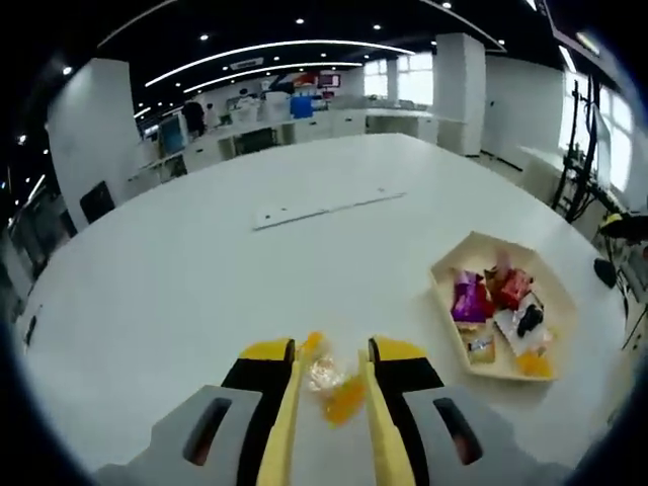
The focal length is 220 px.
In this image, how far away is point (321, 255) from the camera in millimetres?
284

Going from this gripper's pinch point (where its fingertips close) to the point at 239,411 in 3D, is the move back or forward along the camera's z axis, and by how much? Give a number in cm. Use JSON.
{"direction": "back", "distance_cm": 7.9}

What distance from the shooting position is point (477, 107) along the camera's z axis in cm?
265.9

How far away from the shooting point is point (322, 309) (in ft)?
0.716

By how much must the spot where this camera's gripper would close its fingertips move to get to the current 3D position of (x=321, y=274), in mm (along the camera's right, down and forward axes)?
(-9, -17, 133)

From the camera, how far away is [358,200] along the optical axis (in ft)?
1.284

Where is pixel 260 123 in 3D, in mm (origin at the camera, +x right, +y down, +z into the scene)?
(-736, -1291, 1876)

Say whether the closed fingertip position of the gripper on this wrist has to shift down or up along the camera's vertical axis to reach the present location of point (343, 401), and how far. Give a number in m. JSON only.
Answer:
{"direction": "down", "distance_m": 0.063}

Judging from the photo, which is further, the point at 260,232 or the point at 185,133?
the point at 185,133

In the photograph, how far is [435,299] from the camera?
21.4cm

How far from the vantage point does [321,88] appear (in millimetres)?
4003

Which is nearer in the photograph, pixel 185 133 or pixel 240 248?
pixel 240 248

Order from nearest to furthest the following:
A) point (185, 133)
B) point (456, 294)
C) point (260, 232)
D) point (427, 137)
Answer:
point (456, 294), point (260, 232), point (185, 133), point (427, 137)

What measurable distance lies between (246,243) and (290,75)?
652.4 cm

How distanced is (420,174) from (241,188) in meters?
0.459

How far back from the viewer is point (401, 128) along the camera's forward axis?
257.1 cm

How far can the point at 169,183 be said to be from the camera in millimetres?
681

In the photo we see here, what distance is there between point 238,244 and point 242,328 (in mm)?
154

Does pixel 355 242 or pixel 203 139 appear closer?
pixel 355 242

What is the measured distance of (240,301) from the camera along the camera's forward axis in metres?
0.231

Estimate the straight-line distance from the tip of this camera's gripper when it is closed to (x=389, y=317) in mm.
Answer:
102

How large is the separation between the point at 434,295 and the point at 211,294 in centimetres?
27.2

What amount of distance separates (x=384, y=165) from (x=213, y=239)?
1.531ft

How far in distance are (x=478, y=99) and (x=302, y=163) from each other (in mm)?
4256

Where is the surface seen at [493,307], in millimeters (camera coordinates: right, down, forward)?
(171, 64, 172)

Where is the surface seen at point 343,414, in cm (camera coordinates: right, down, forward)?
(0.9, 12.5, 12.4)

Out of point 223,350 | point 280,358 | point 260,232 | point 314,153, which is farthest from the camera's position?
point 314,153
